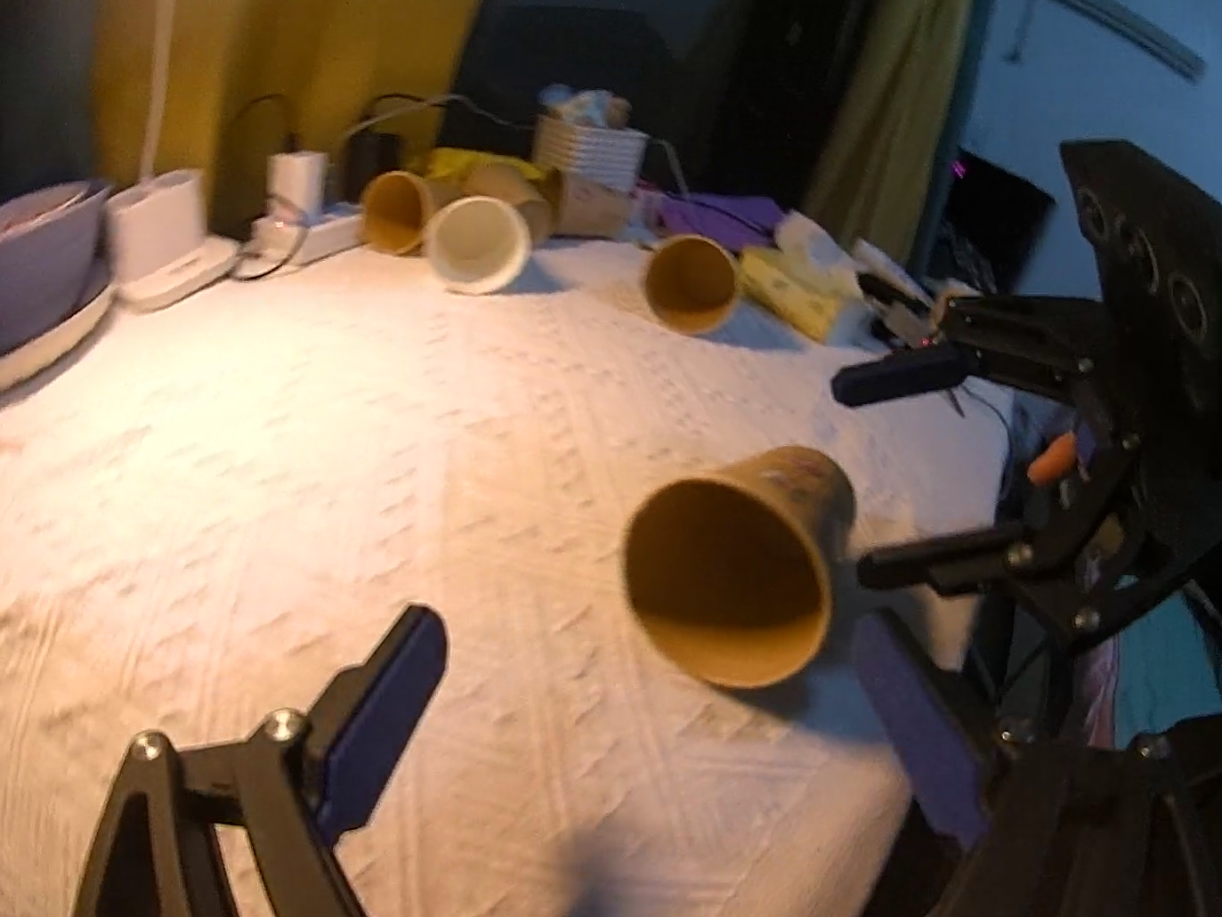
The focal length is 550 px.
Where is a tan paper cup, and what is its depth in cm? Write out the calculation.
Position in the image: (691, 283)
Edge pixels: (644, 285), (739, 285)
Span in the image = 739 - 644 = 95 px
Actual span ≈ 7.1 cm
Distance from the camera = focal length × actual span / span in the image = 550 × 7.1 / 95 = 41.1 cm
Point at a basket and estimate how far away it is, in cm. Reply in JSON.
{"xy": [602, 154], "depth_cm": 51.9}
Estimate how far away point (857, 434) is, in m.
0.350
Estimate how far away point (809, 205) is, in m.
1.077
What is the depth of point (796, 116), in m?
0.966
